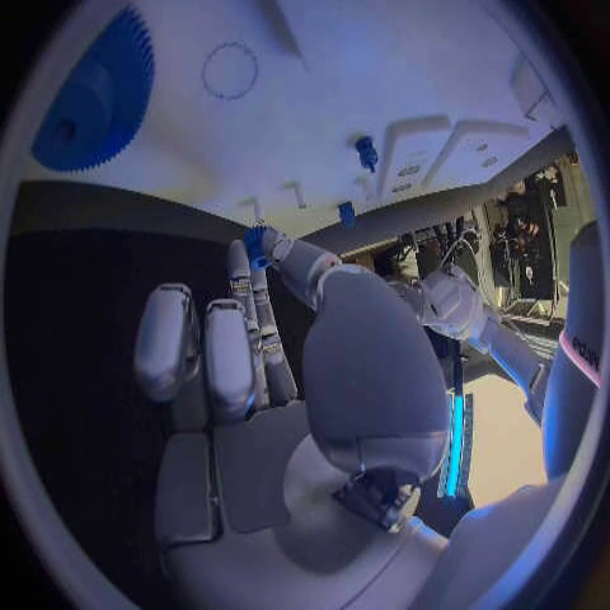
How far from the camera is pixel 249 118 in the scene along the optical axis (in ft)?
0.232

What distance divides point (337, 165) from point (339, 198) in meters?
0.067

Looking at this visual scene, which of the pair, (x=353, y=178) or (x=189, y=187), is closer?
(x=189, y=187)

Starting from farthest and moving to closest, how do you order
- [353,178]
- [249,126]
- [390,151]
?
[353,178] > [390,151] > [249,126]

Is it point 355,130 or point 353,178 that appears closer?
point 355,130

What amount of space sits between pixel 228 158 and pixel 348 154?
0.096 m

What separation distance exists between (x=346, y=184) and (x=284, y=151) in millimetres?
91

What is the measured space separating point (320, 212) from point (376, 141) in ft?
0.419

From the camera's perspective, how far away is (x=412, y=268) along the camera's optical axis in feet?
4.828

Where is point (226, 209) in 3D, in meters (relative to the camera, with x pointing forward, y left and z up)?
(0.151, 0.072, 0.076)

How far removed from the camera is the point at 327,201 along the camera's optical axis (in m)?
0.199

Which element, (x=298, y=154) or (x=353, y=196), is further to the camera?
(x=353, y=196)

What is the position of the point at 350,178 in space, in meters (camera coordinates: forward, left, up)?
(0.157, -0.052, 0.106)

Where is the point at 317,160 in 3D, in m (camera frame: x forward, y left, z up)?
(0.122, -0.014, 0.095)

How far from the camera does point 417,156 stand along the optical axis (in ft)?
0.377

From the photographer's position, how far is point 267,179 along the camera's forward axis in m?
0.130

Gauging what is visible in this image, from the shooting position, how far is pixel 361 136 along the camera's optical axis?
101mm

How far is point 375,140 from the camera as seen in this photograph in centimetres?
10.5

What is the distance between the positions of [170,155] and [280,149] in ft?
0.236

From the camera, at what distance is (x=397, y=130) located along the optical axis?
0.299 feet

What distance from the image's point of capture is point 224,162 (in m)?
0.094

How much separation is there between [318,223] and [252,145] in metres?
0.187

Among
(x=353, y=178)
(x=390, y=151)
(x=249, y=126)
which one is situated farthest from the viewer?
(x=353, y=178)
